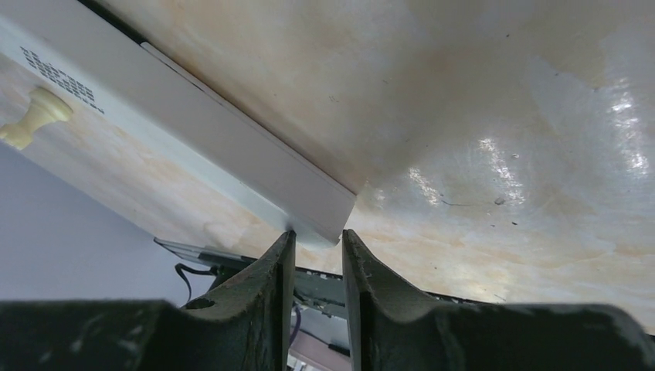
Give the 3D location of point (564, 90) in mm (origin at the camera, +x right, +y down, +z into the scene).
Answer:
(49, -20, 69)

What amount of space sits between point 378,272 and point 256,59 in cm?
7.3

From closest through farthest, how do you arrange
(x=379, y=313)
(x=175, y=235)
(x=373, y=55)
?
1. (x=379, y=313)
2. (x=373, y=55)
3. (x=175, y=235)

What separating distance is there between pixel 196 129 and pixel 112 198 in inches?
16.71

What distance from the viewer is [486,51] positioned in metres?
0.07

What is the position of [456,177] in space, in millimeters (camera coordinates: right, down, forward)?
(41, -3, 107)

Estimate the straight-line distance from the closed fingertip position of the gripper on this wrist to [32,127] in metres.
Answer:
0.20

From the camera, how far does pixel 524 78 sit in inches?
2.76

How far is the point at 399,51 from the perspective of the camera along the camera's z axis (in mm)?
78

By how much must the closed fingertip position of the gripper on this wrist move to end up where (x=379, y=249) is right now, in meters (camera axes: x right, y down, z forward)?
(0.033, 0.013, 0.036)

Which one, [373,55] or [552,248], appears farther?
[552,248]

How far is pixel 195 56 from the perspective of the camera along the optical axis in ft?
0.37

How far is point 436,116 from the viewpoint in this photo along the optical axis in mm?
89

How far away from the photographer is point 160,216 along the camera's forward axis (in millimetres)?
415

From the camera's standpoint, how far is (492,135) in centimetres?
8.6

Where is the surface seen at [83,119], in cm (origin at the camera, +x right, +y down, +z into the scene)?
(-16.7, -4.7, 22.6)

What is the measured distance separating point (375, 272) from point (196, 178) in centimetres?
16.9

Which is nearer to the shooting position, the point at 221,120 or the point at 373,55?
the point at 373,55

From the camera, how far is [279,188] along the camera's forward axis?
0.422 feet

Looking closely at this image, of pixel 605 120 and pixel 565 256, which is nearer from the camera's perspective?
pixel 605 120

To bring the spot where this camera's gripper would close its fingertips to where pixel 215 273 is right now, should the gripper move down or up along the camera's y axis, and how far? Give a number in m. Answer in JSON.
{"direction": "down", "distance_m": 0.113}

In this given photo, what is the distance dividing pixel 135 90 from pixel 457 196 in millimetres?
116

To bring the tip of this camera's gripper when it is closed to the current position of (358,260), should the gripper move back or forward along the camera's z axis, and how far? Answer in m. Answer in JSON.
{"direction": "back", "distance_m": 0.045}

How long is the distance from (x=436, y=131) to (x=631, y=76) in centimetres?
4.2

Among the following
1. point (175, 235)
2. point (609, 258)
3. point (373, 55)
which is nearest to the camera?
point (373, 55)

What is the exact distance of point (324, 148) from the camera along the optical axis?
126 mm

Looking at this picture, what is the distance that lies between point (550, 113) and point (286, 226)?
101mm
